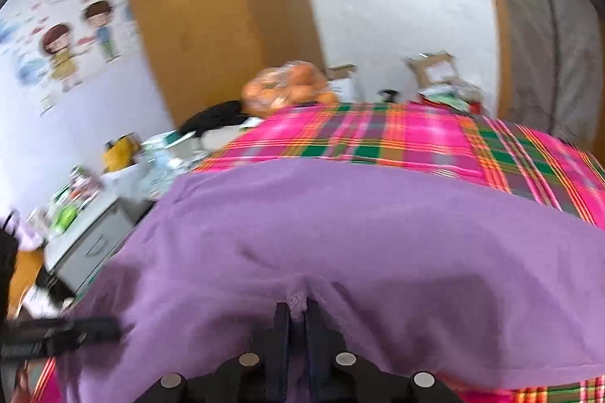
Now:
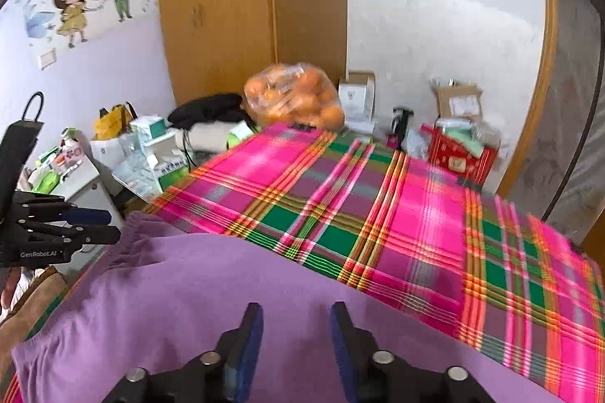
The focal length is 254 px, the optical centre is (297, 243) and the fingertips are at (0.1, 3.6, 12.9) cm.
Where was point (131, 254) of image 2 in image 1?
[186, 196]
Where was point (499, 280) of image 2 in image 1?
[507, 160]
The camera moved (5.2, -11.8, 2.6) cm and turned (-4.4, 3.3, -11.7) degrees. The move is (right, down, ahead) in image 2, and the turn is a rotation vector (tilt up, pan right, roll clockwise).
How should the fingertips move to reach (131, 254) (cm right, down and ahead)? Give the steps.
Match in image 1: (186, 196)
Lens distortion: too large to triangulate
Estimated depth ≈ 25.1 cm
Right of the camera ≈ -19.3 cm
Down from the camera ≈ 1.3 cm
From the fingertips = (right, down, depth) - fingertips = (-19.3, 1.3, 25.1) - (0.1, 3.6, 12.9) = (-19.4, -2.3, 12.2) cm
If I closed now, would that point be between the fingertips? no
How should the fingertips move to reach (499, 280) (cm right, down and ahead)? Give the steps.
Match in image 1: (507, 160)
Lens distortion: too large to triangulate
Estimated depth ≈ 22.4 cm
Right of the camera ≈ 23.7 cm
Down from the camera ≈ 4.4 cm
From the fingertips = (right, down, depth) - fingertips = (23.7, 4.4, 22.4) - (0.1, 3.6, 12.9) = (23.6, 0.8, 9.5) cm
If I closed now, would that point be between the fingertips? no
